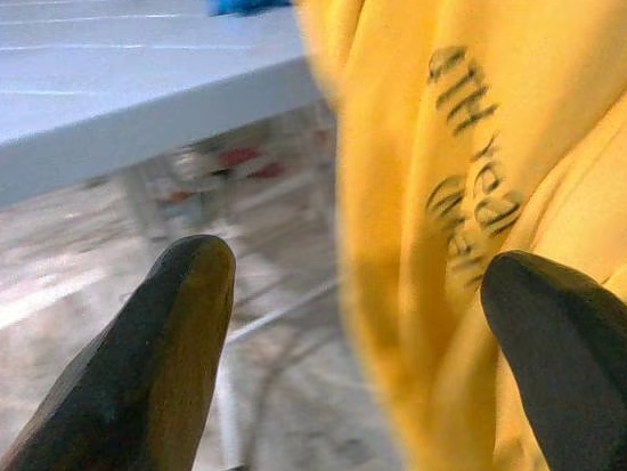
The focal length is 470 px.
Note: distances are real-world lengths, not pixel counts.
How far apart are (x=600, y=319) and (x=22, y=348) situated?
1.343m

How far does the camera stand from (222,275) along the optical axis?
3.67 inches

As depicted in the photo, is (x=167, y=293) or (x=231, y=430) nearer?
(x=167, y=293)

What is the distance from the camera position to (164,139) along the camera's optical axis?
13.46 inches

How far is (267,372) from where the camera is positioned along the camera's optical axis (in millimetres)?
1004

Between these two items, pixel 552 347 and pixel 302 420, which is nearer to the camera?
pixel 552 347

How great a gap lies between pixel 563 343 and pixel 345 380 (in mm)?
939

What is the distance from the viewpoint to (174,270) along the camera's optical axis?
0.264 ft

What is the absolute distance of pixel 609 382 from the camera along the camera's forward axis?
0.204 feet

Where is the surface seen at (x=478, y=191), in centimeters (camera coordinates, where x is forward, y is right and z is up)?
(14.3, 5.1, 1.4)

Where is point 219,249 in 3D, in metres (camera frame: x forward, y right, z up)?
(0.095, -0.019, -0.003)

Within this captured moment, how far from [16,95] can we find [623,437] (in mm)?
450

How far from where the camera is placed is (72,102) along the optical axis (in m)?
0.352

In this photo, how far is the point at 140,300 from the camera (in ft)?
0.240

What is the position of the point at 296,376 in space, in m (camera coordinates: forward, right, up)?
(0.988, -0.035, -0.301)

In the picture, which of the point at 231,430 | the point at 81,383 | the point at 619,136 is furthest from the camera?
the point at 231,430

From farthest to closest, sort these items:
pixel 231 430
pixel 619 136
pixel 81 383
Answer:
1. pixel 231 430
2. pixel 619 136
3. pixel 81 383

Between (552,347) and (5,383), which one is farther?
(5,383)

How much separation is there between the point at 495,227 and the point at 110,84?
1.114ft

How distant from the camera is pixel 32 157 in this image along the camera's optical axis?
31.0cm

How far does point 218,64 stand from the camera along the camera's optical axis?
0.381 meters

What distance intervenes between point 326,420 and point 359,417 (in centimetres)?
6.5

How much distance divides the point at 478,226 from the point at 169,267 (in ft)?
0.326
